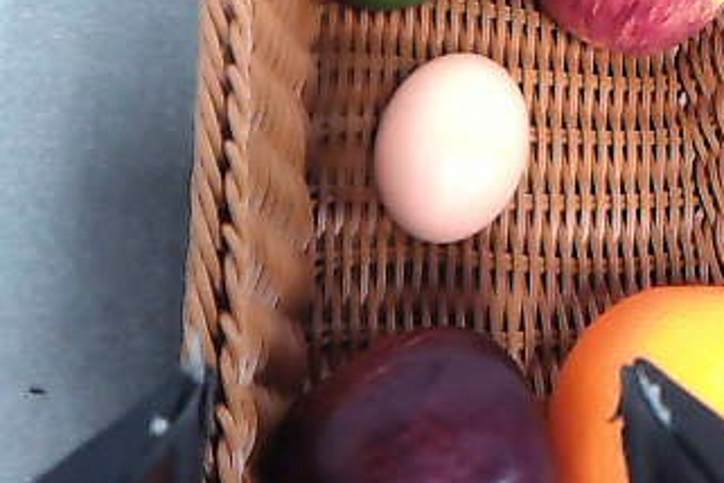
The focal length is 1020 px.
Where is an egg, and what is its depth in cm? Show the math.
Location: (452, 145)
Edge pixels: (445, 241), (457, 54)
Apparent size = sqrt((457 - 445)**2 + (241 - 54)**2) = 187 px
True size ~ 5.5 cm
Depth = focal length * true size / apparent size = 1020 * 5.5 / 187 = 30.0 cm
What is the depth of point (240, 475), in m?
0.220
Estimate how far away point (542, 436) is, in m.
0.237
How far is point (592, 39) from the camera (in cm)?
33.3
